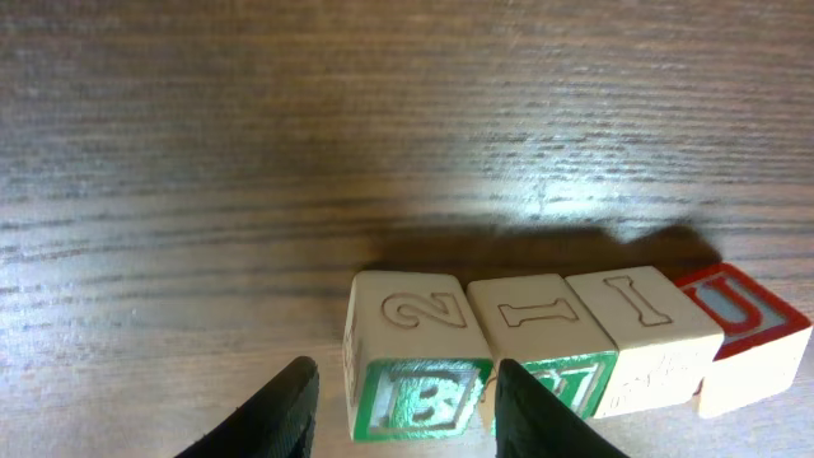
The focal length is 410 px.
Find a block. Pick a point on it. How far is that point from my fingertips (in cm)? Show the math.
Where the fingertips would meet: at (402, 379), depth ≈ 9.5 cm
Block: at (665, 336), depth ≈ 10.4 cm
Forward = object depth - fingertip depth = 10.4 - 9.5 = 0.9 cm
Right of the fingertips ≈ 6.7 cm
Down from the fingertips ≈ -0.7 cm
Straight-line distance = sqrt(forward^2 + right^2 + down^2) = sqrt(0.9^2 + 6.7^2 + (-0.7)^2) = 6.8 cm
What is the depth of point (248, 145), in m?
0.089
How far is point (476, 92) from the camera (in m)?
0.092
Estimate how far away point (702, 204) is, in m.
0.121
